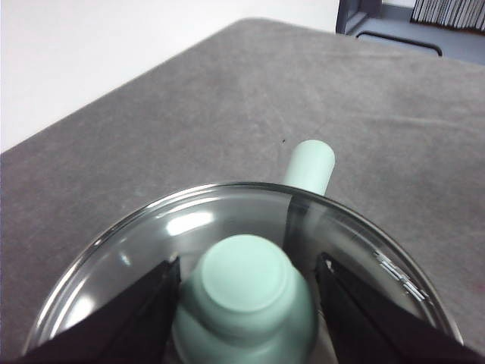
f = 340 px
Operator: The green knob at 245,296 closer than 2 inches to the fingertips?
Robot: yes
